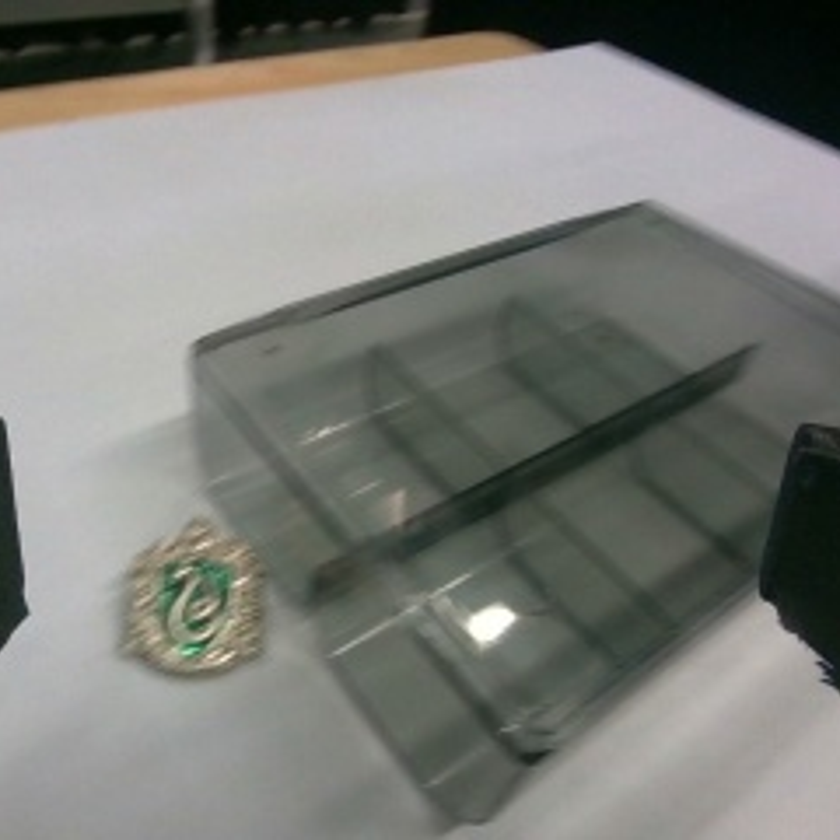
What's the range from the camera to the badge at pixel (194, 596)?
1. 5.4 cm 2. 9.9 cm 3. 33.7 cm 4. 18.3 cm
4
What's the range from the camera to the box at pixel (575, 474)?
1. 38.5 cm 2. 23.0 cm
2
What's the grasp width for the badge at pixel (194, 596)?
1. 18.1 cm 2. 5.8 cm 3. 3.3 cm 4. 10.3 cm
3
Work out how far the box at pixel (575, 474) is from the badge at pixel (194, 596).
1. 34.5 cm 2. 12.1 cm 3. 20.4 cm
2
